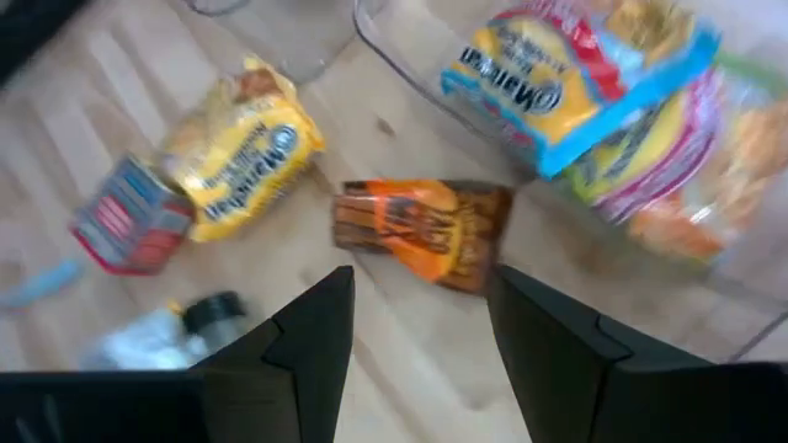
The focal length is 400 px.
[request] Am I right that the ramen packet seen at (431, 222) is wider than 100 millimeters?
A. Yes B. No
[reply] B
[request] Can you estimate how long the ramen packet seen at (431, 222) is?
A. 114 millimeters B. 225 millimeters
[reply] A
